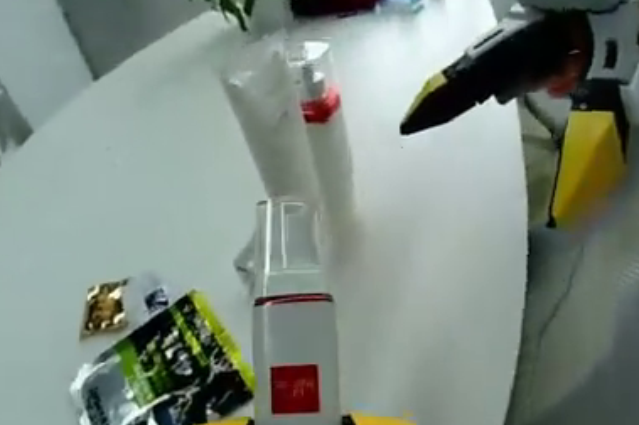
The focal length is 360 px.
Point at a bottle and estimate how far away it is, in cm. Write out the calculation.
Pixel: (297, 390)
Edge pixels: (255, 370), (338, 368)
Apparent size = sqrt((338 - 255)^2 + (370 - 368)^2) = 83 px
Actual size ≈ 2.5 cm
Depth = focal length * actual size / apparent size = 360 * 2.5 / 83 = 10.8 cm
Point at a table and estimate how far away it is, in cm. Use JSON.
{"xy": [66, 238], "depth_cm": 44.8}
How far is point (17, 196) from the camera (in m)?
0.613
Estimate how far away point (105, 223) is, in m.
0.440
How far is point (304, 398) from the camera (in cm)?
9.9
